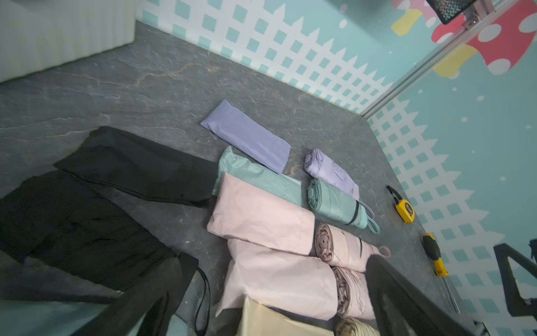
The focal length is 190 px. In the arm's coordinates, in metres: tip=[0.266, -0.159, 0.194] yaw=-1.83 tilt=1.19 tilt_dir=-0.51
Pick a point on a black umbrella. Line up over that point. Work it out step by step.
Black umbrella: pixel (72, 227)
Going straight down, the gripper lands at: (190, 295)
Offset right in the image ≈ -0.121 m
Offset up in the image ≈ 0.041 m
Image right, in the arm's axes = (cos(yaw), sin(yaw)) = (cos(-1.83), sin(-1.83)) = (-0.256, -0.967)
Image up, in the arm's axes = (-sin(yaw), cos(yaw)) = (0.967, -0.256)
Move = offset right × image right + offset up × image up = -0.121 × (-0.256, -0.967) + 0.041 × (0.967, -0.256) = (0.071, 0.107) m
New position = tip + move = (0.266, -0.159) + (0.071, 0.107) = (0.337, -0.052) m
Length of the move = √(0.071² + 0.107²) = 0.128 m
Lined up before moving (within 0.02 m)? 0.128 ≥ 0.02, so no
